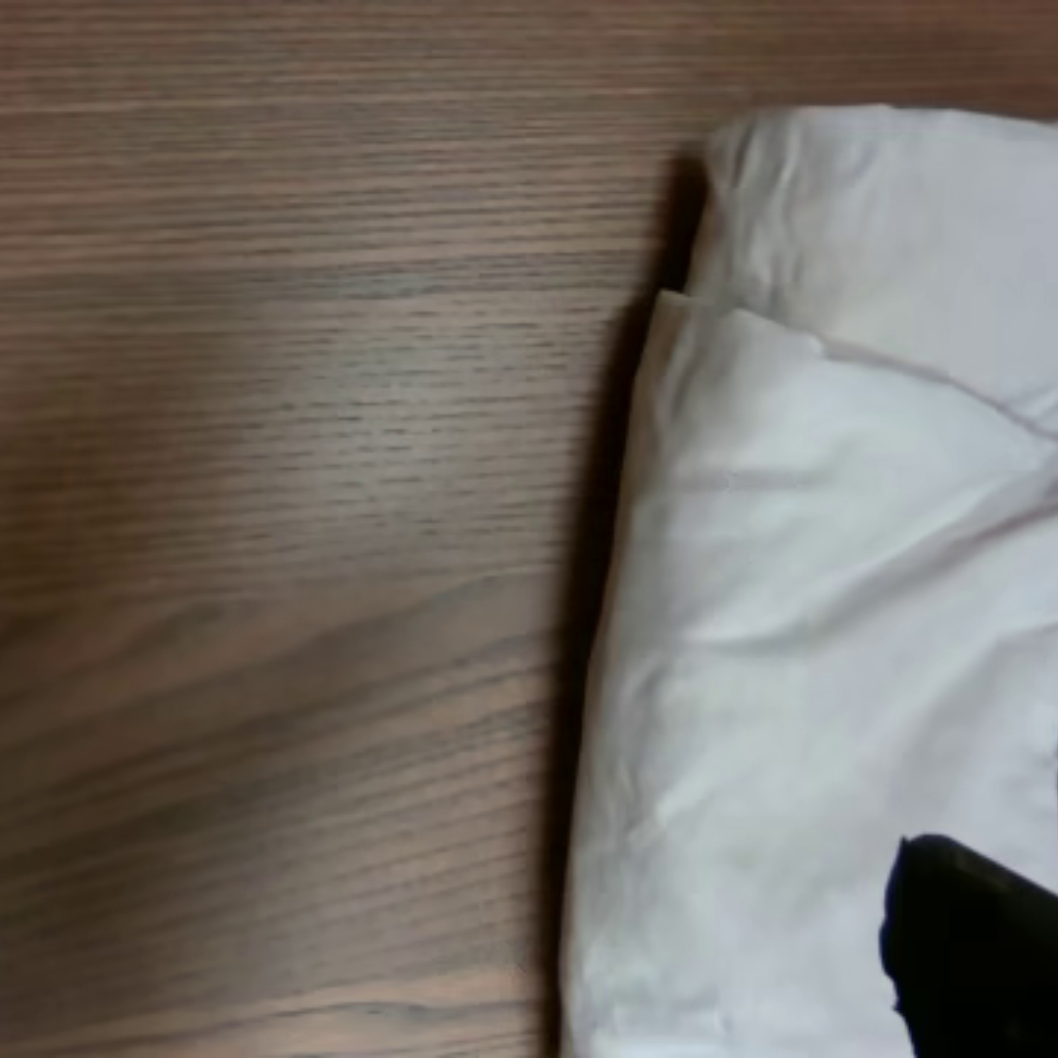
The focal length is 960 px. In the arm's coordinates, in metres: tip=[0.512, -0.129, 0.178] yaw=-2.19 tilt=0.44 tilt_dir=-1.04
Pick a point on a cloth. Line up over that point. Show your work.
Cloth: at (991, 583)
Where the gripper would land: (307, 615)
Offset right in the image ~ 0.185 m
Offset up in the image ~ 0.014 m
Image right, in the arm's axes = (cos(yaw), sin(yaw)) = (cos(-2.19), sin(-2.19)) = (-0.580, -0.814)
Image up, in the arm's axes = (-sin(yaw), cos(yaw)) = (0.814, -0.580)
Move = offset right * image right + offset up * image up = 0.185 * (-0.580, -0.814) + 0.014 * (0.814, -0.580) = (-0.096, -0.159) m
Target = tip + move = (0.512, -0.129) + (-0.096, -0.159) = (0.416, -0.288) m
Length of the move = sqrt((-0.096)**2 + (-0.159)**2) = 0.186 m
Lined up before the move (within 0.02 m)? 0.186 >= 0.02, so no
